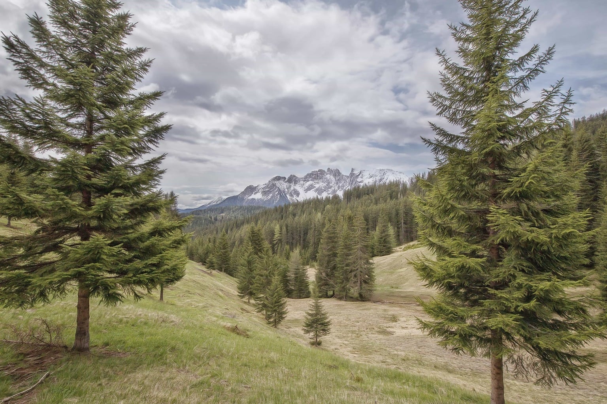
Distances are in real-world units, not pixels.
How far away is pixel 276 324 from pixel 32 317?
2096 centimetres

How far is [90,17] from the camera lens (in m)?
8.84

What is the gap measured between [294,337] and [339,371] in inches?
522

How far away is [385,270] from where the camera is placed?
5741 cm

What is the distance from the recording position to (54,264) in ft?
23.6

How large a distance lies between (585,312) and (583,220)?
2.82 m

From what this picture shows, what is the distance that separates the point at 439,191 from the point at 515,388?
1388cm

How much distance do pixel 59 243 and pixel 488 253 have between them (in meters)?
15.0

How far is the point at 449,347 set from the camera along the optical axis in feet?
77.6

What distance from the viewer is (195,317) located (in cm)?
1800

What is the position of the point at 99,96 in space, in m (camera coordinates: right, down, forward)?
(-7.81, -4.04, 8.91)

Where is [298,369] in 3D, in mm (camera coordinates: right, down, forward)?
(-230, 7804, 10859)

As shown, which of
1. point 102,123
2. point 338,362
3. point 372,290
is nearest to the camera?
point 102,123

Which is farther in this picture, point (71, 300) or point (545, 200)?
point (71, 300)

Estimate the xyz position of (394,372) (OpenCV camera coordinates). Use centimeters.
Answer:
(502, 941, 1283)

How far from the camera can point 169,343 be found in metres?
10.8

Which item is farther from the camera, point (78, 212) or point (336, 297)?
point (336, 297)

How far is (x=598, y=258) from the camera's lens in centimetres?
2009

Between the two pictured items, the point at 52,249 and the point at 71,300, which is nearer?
the point at 52,249

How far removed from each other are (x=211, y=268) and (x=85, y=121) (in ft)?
171

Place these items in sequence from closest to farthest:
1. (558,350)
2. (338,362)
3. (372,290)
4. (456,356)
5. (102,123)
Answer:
(558,350) → (102,123) → (338,362) → (456,356) → (372,290)

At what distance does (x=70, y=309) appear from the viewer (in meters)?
12.5

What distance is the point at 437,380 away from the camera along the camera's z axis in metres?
12.5
